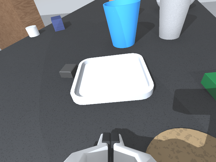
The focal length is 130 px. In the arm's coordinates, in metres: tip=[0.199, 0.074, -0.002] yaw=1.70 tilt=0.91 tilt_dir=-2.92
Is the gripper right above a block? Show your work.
Block: at (68, 71)
Going straight down, the gripper lands at: (111, 146)
Offset right in the picture ≈ -0.079 m
Offset up in the picture ≈ 0.131 m
Picture right, in the arm's axes = (cos(yaw), sin(yaw)) = (cos(1.70), sin(1.70)) = (-0.129, 0.992)
Picture up, in the arm's axes = (-sin(yaw), cos(yaw)) = (-0.992, -0.129)
Move = offset right * picture right + offset up * picture up = -0.079 * (-0.129, 0.992) + 0.131 * (-0.992, -0.129) = (-0.120, -0.095) m
Goal = tip + move = (0.199, 0.074) + (-0.120, -0.095) = (0.079, -0.021) m
Distance to move = sqrt((-0.120)^2 + (-0.095)^2) = 0.153 m
Lined up (within 0.02 m)? 0.153 >= 0.02, so no
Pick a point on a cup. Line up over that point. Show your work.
Cup: at (122, 21)
Going straight down, the gripper lands at: (111, 146)
Offset right in the picture ≈ 0.030 m
Offset up in the picture ≈ 0.224 m
Picture right, in the arm's axes = (cos(yaw), sin(yaw)) = (cos(1.70), sin(1.70)) = (-0.129, 0.992)
Picture up, in the arm's axes = (-sin(yaw), cos(yaw)) = (-0.992, -0.129)
Move = offset right * picture right + offset up * picture up = 0.030 * (-0.129, 0.992) + 0.224 * (-0.992, -0.129) = (-0.226, 0.001) m
Goal = tip + move = (0.199, 0.074) + (-0.226, 0.001) = (-0.027, 0.075) m
Distance to move = sqrt((-0.226)^2 + 0.001^2) = 0.226 m
Lined up to begin with (within 0.02 m)? 0.226 >= 0.02, so no
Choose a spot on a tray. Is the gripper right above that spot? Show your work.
Tray: at (111, 80)
Going straight down, the gripper lands at: (111, 146)
Offset right in the picture ≈ 0.001 m
Offset up in the picture ≈ 0.109 m
Picture right, in the arm's axes = (cos(yaw), sin(yaw)) = (cos(1.70), sin(1.70)) = (-0.129, 0.992)
Picture up, in the arm's axes = (-sin(yaw), cos(yaw)) = (-0.992, -0.129)
Move = offset right * picture right + offset up * picture up = 0.001 * (-0.129, 0.992) + 0.109 * (-0.992, -0.129) = (-0.108, -0.013) m
Goal = tip + move = (0.199, 0.074) + (-0.108, -0.013) = (0.091, 0.061) m
Distance to move = sqrt((-0.108)^2 + (-0.013)^2) = 0.109 m
Lined up (within 0.02 m)? 0.109 >= 0.02, so no
